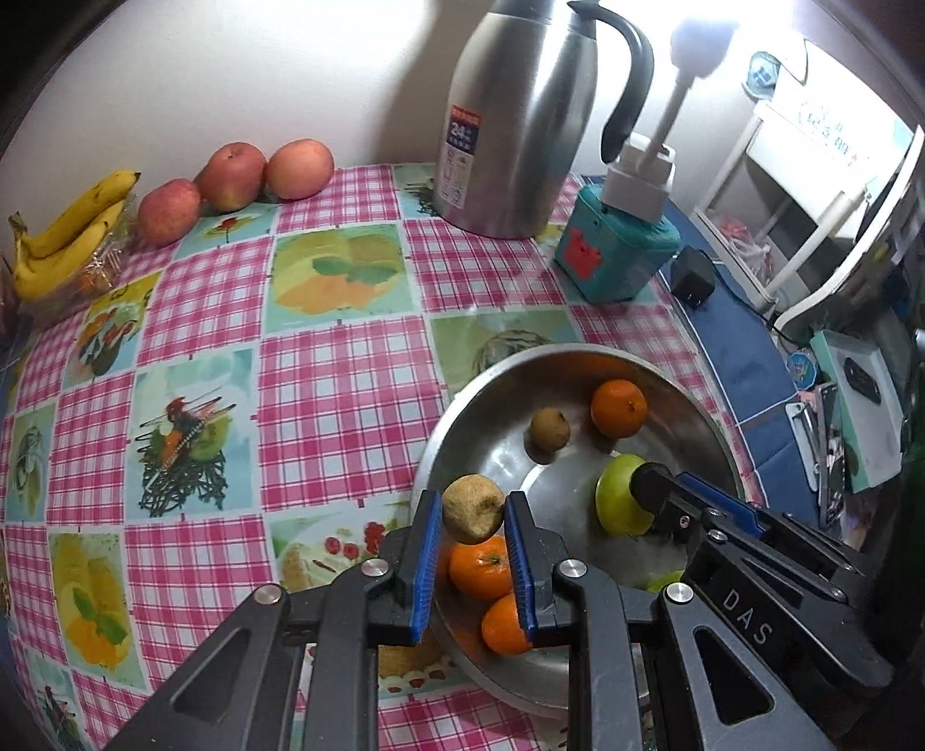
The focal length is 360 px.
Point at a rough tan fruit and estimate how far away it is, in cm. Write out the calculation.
Location: (473, 507)
Edge pixels: (473, 474), (473, 545)
Size in pixels = 545 − 474 = 71 px
Real size ≈ 2.6 cm
Depth = focal length × real size / size in pixels = 360 × 2.6 / 71 = 13.2 cm
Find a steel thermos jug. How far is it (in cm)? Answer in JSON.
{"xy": [521, 116], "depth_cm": 20.3}
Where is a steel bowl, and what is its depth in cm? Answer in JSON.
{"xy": [684, 403], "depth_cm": 22.5}
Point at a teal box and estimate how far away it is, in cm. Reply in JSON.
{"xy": [613, 255], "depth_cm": 23.9}
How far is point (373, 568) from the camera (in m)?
0.079
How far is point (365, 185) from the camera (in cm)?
32.0
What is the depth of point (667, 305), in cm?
31.7
